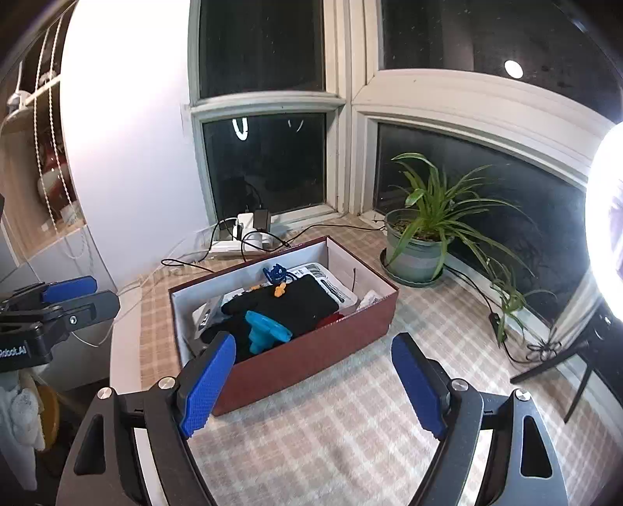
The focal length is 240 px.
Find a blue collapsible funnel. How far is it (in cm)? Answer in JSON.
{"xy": [267, 331], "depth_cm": 26.8}
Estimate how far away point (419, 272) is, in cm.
46.0
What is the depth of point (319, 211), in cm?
74.7
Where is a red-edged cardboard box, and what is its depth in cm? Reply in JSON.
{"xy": [280, 368], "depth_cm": 27.3}
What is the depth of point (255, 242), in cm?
55.4
